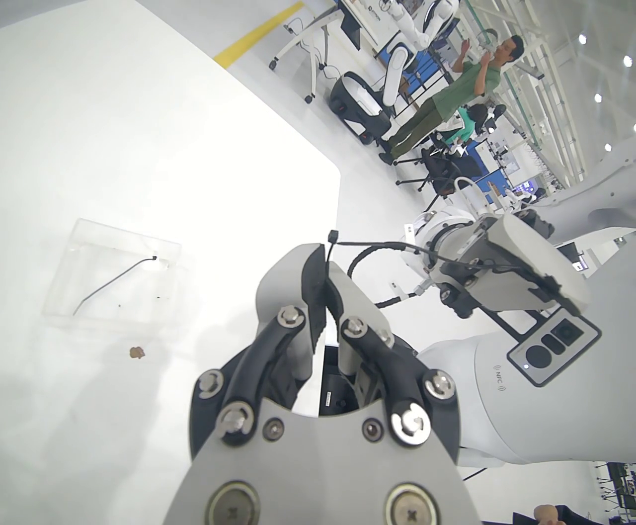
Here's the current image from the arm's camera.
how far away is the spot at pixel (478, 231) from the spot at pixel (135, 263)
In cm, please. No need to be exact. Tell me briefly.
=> Just about 34 centimetres.
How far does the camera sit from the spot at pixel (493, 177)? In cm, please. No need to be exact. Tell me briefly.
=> 439 centimetres from the camera.
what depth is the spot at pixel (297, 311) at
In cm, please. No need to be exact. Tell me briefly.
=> 9 centimetres.
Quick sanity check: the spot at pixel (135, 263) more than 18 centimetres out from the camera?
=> Yep
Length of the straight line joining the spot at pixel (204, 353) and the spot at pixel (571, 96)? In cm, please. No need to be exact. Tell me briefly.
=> About 699 centimetres.
